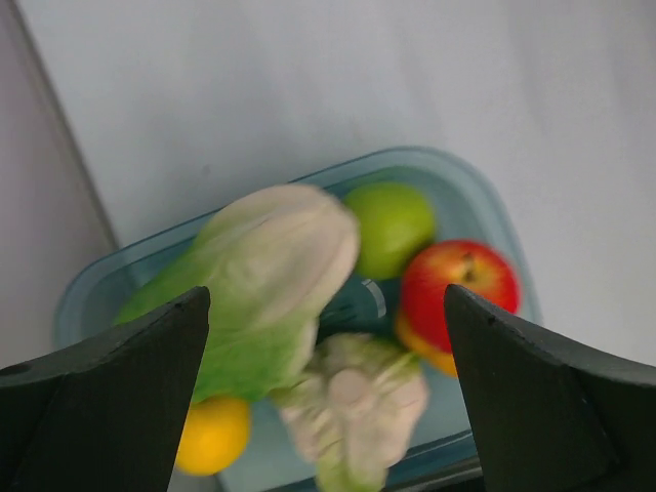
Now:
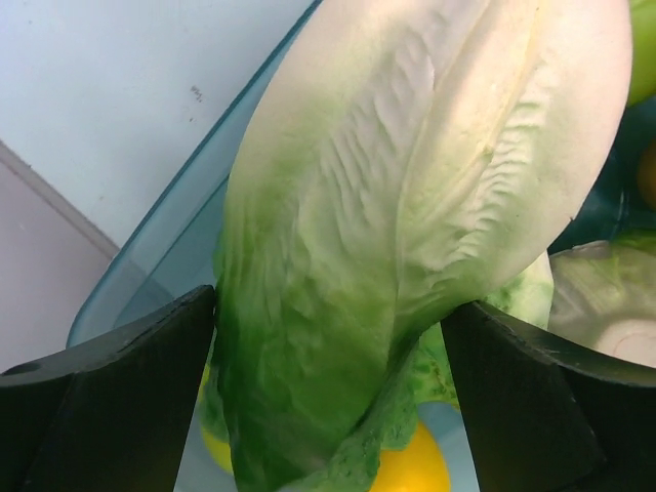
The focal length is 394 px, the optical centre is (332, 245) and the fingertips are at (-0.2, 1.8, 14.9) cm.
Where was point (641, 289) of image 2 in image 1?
[369, 360]
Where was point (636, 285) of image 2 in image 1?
[368, 357]
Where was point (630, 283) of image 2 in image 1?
[367, 356]
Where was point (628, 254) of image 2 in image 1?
[375, 345]
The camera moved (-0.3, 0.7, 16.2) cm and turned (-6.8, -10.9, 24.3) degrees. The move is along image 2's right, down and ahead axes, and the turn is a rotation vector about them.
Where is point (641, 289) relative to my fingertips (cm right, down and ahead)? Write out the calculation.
Same point in image 1: (369, 360)
Lens distortion: small
Corrected for the turn = (369, 360) rotated by (6.8, 10.9, -24.3) degrees = (479, 274)
Shift in x = 479 - 641 = -162 px
Pixels from centre = 479 - 332 = 147 px
Depth = (focal length × move right - pixels from centre × move ahead) / shift = (394 × (-0.3) - 147 × 16.2) / (-162) = (-118.2 - 2381.4) / (-162) = -2499.6 / (-162) = 15.4 cm
Right of the camera ≈ 12.4 cm
Down from the camera ≈ 1.8 cm
Offset = (right, down, depth) - fingertips = (12.4, 1.8, 15.4) - (-0.2, 1.8, 14.9) = (12.6, 0.0, 0.5) cm
Between the fingers? no
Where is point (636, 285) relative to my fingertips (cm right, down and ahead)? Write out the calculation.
Same point in image 1: (368, 357)
Lens distortion: small
Corrected for the turn = (368, 357) rotated by (6.8, 10.9, -24.3) degrees = (477, 272)
Shift in x = 477 - 636 = -159 px
Pixels from centre = 477 - 332 = 145 px
Depth = (focal length × move right - pixels from centre × move ahead) / shift = (394 × (-0.3) - 145 × 16.2) / (-159) = (-118.2 - 2349) / (-159) = -2467.2 / (-159) = 15.5 cm
Right of the camera ≈ 12.2 cm
Down from the camera ≈ 1.6 cm
Offset = (right, down, depth) - fingertips = (12.2, 1.6, 15.5) - (-0.2, 1.8, 14.9) = (12.4, -0.2, 0.6) cm
Between the fingers? no
